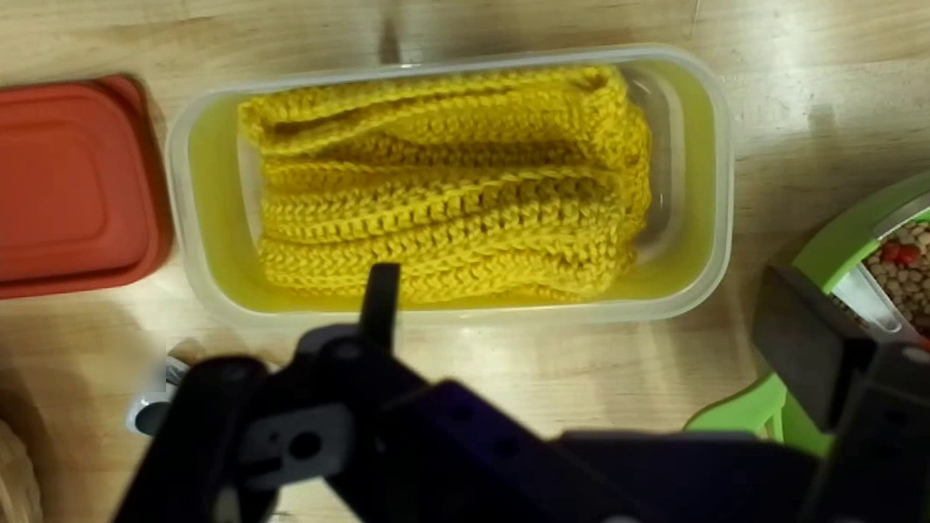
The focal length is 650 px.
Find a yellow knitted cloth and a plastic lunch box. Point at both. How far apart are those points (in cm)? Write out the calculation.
Yellow knitted cloth: at (465, 177), depth ≈ 26.6 cm
Plastic lunch box: at (673, 278), depth ≈ 29.8 cm
Gap in the image plane ≈ 10.5 cm
Depth gap = 29.8 − 26.6 = 3.2 cm
Distance = √(gap in the image plane² + depth gap²) = √(10.5² + 3.2²) = 11.0 cm
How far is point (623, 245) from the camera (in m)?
0.28
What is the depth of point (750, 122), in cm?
31.9
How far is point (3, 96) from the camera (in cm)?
34.9
